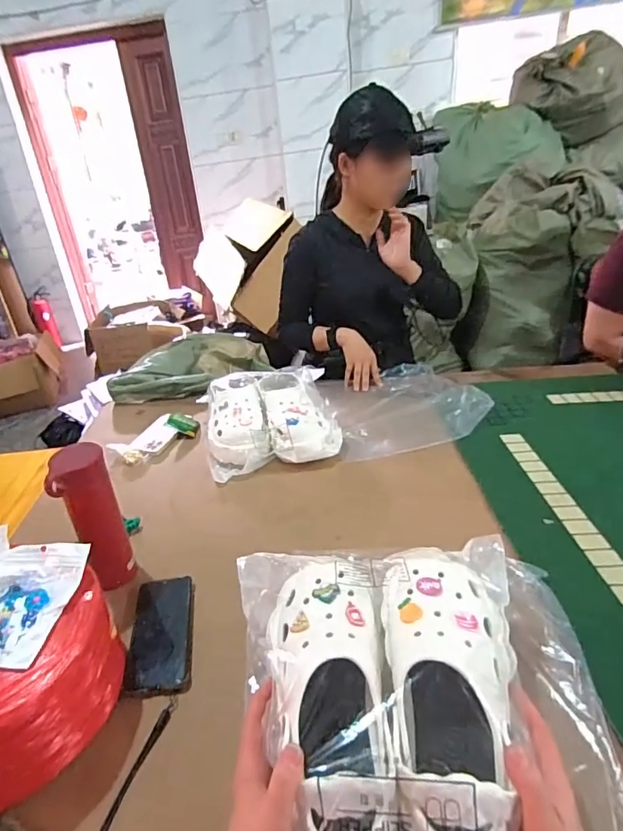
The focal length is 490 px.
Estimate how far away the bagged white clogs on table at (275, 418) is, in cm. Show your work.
Opposite edges: (206, 443), (333, 413)
Actual span across the view ≈ 27.6 cm
Apparent span = sqrt((333 - 206)^2 + (443 - 413)^2) = 130 px
Distance = focal length * actual span / apparent span = 490 * 27.6 / 130 = 104.0 cm
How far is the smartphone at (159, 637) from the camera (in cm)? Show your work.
Opposite edges: (161, 579), (156, 696)
Actual span across the view ≈ 15.1 cm
Apparent span = sqrt((161 - 156)^2 + (696 - 579)^2) = 117 px
Distance = focal length * actual span / apparent span = 490 * 15.1 / 117 = 63.2 cm
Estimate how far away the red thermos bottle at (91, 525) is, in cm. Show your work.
Opposite edges: (66, 446), (111, 590)
Actual span across the view ≈ 20.4 cm
Apparent span = sqrt((111 - 66)^2 + (590 - 446)^2) = 151 px
Distance = focal length * actual span / apparent span = 490 * 20.4 / 151 = 66.2 cm
